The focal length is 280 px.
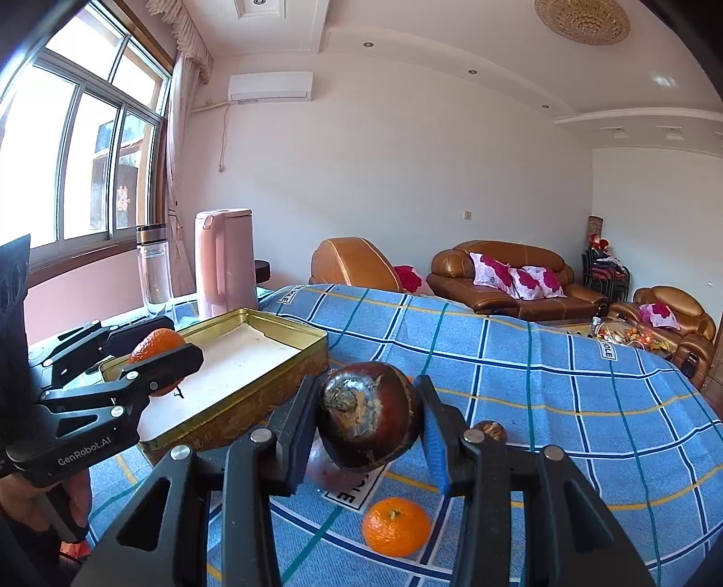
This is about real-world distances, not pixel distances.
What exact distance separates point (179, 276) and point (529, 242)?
3.854 metres

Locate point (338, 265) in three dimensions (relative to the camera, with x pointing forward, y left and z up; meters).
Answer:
(1.469, 0.142, 0.245)

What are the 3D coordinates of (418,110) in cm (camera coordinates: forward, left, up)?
(228.2, -55.7, 207.7)

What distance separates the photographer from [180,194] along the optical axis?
200.0 cm

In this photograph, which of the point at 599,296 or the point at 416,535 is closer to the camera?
the point at 416,535

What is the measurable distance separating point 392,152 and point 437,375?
2.607 m

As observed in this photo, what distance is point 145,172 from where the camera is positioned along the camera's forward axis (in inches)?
58.92

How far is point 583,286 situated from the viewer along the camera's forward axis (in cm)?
268.9

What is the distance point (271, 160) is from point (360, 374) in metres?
2.666

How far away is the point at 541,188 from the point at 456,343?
3.607 metres

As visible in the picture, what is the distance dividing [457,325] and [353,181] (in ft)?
7.758

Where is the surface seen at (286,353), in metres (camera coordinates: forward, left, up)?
(0.409, 0.120, -0.065)

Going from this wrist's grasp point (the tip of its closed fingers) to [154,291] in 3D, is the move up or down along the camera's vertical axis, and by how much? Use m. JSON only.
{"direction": "up", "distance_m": 0.073}

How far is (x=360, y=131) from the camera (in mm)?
2261

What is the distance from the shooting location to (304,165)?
227.9cm

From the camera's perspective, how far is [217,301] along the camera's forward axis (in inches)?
18.01

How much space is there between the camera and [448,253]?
8.677 ft

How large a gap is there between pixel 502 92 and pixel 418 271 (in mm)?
2598

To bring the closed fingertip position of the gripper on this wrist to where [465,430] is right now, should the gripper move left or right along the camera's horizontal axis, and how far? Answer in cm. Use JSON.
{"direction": "right", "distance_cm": 3.1}

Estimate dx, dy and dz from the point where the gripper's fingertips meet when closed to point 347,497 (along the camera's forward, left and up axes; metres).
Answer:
(0.060, 0.015, -0.116)

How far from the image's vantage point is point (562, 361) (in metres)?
0.342

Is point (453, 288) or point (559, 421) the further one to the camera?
point (453, 288)

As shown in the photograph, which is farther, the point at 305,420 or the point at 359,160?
the point at 359,160

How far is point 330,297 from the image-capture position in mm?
542

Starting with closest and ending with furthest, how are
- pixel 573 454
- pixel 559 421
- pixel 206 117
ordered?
1. pixel 573 454
2. pixel 559 421
3. pixel 206 117

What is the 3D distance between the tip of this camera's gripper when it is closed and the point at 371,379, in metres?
0.034

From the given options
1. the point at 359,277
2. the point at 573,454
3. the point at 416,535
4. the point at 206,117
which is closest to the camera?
the point at 416,535
